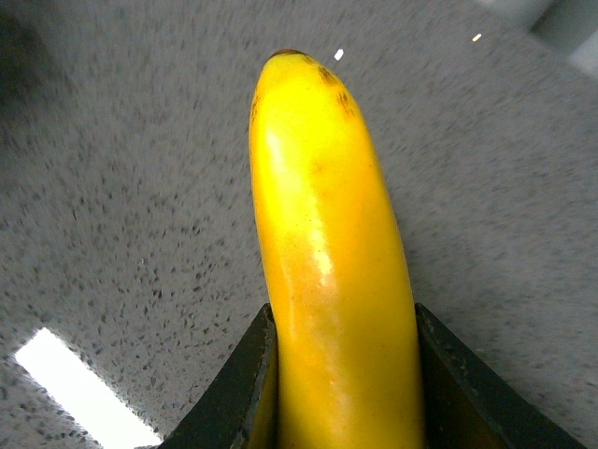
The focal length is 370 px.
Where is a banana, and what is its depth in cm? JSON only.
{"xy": [333, 270], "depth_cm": 7.7}
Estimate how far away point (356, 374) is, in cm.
7.3
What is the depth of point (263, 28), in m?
0.20
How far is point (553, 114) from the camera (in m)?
0.20
